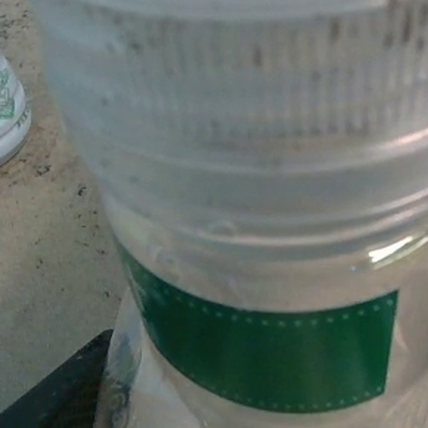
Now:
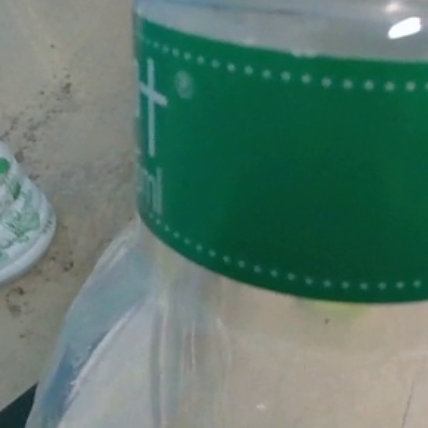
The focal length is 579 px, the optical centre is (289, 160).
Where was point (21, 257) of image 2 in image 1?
out of view
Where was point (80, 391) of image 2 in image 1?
on the gripper
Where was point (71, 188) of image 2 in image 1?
[50, 88]
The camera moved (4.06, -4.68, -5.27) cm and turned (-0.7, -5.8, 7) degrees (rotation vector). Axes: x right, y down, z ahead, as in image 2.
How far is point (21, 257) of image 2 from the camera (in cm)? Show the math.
Same point in image 1: out of view, so can't triangulate
Estimated depth: about 31.6 cm
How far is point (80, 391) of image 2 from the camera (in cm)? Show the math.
Same point in image 1: it moves with the camera, so can't triangulate
Estimated depth: about 7.6 cm
